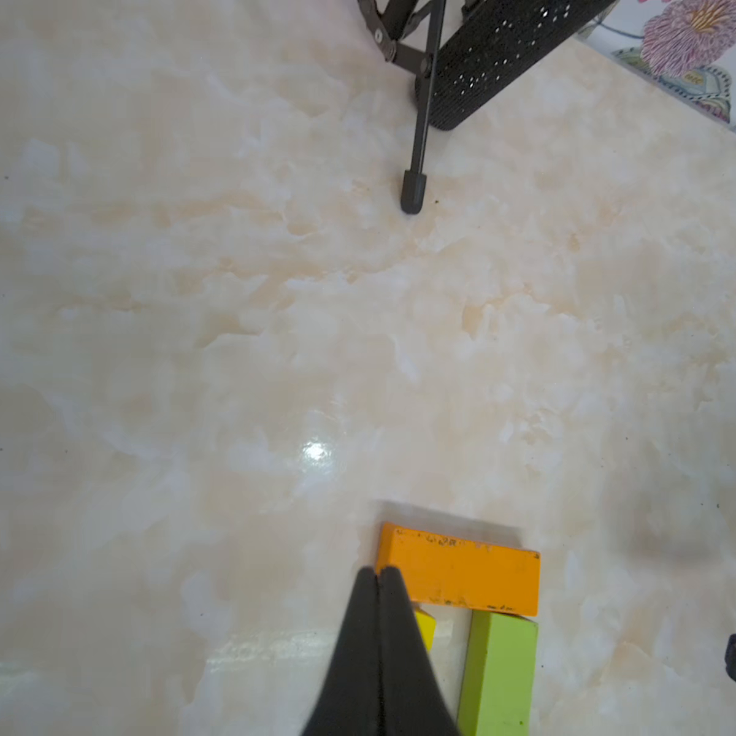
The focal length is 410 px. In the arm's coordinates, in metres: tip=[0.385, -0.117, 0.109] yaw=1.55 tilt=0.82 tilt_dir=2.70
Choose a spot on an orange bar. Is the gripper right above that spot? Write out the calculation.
Orange bar: pixel (467, 572)
Where the gripper would land: (292, 538)
Offset right in the image: about 0.081 m
Offset up in the image: about -0.016 m
Image right, in the arm's axes = (cos(yaw), sin(yaw)) = (cos(1.55), sin(1.55)) = (0.021, 1.000)
Image up, in the arm's axes = (-sin(yaw), cos(yaw)) = (-1.000, 0.021)
Move = offset right * image right + offset up * image up = 0.081 * (0.021, 1.000) + (-0.016) * (-1.000, 0.021) = (0.018, 0.081) m
New position = tip + move = (0.385, -0.117) + (0.018, 0.081) = (0.403, -0.036) m
Distance to move = sqrt(0.018^2 + 0.081^2) = 0.083 m
Lined up (within 0.02 m)? 0.083 >= 0.02, so no
